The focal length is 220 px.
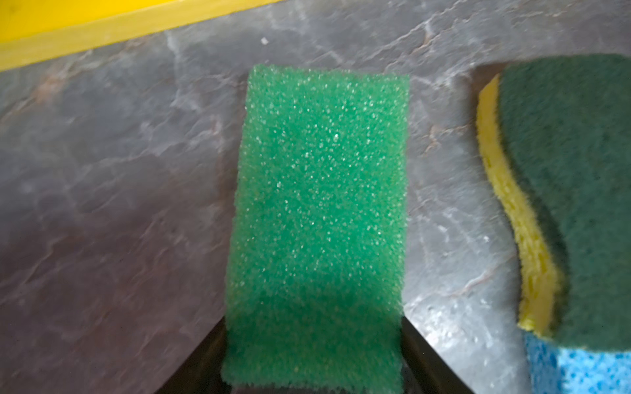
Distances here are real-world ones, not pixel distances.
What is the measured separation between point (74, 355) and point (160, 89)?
0.387 feet

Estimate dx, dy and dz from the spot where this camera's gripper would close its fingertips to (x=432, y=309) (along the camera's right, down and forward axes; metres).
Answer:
(0.056, -0.002, 0.009)

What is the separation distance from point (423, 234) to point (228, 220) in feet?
0.31

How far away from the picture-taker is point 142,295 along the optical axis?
9.9 centimetres

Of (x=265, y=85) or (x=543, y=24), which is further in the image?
(x=543, y=24)

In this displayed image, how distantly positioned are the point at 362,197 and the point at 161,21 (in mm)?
130

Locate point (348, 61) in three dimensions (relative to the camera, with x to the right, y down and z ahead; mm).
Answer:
(19, -66, 118)

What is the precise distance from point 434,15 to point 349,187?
0.11 meters

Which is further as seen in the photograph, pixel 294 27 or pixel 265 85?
pixel 294 27

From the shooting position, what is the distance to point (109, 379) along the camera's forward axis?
0.09 metres

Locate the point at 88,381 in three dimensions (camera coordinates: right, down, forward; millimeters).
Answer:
(-95, 74, 94)

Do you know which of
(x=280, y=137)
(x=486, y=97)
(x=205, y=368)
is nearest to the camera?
(x=205, y=368)

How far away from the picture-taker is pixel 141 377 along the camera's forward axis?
0.10 m

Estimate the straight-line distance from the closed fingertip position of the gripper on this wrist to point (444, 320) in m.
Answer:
0.06

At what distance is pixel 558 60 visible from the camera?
0.10 meters

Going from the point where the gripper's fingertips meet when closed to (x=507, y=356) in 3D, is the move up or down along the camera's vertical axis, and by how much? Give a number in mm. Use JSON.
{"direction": "down", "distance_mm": 18}

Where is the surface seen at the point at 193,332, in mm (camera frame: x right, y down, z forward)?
(-53, 57, 98)

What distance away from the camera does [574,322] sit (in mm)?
83

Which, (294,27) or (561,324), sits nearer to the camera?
(561,324)

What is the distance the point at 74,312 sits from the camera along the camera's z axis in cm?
9.7

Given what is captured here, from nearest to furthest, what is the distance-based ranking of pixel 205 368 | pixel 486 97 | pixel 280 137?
pixel 205 368
pixel 280 137
pixel 486 97

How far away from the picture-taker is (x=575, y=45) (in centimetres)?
12.4

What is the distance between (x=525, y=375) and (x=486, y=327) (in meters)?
0.03

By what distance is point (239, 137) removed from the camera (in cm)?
11.0

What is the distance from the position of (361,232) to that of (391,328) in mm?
32

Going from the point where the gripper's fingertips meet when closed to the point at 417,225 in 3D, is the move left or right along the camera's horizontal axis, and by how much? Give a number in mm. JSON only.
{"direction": "right", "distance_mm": 51}

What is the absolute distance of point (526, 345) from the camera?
102mm
